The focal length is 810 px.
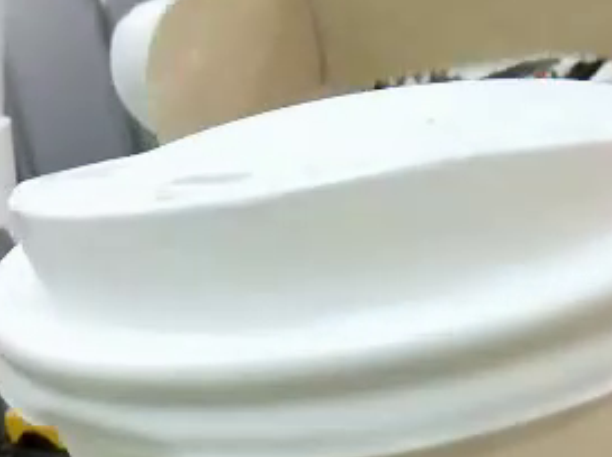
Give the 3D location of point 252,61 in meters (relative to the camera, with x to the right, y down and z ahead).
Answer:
(-0.010, -0.032, 0.154)

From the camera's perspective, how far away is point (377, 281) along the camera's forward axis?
6.0cm

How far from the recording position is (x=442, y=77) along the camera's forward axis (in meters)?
0.150

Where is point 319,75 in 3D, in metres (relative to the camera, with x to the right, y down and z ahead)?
(0.002, -0.031, 0.165)

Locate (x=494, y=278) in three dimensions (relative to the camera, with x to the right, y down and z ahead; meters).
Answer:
(0.014, 0.004, 0.060)

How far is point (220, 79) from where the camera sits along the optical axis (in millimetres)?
149

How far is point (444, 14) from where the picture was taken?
14.8 cm

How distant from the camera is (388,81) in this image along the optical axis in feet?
0.515

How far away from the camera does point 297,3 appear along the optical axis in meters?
0.159

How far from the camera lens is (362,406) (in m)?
0.058

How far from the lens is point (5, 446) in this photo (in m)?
0.805

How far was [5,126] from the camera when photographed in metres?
1.134
